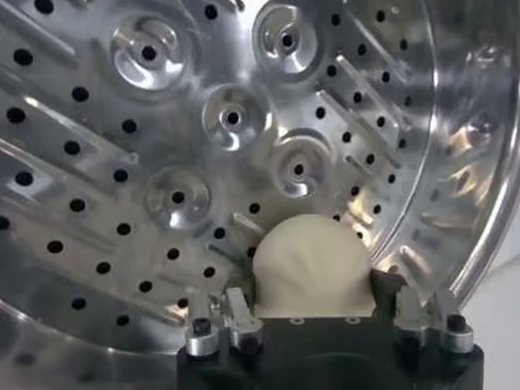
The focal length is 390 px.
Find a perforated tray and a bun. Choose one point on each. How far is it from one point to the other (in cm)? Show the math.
Perforated tray: at (156, 146), depth ≈ 19.7 cm
Bun: at (310, 266), depth ≈ 23.4 cm
Difference across the image ≈ 10.5 cm
Depth difference = 23.4 - 19.7 = 3.7 cm
Total distance = sqrt(difference across the image^2 + depth difference^2) = sqrt(10.5^2 + 3.7^2) = 11.1 cm
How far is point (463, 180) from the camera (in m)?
0.244
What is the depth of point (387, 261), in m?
0.274
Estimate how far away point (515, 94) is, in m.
0.208
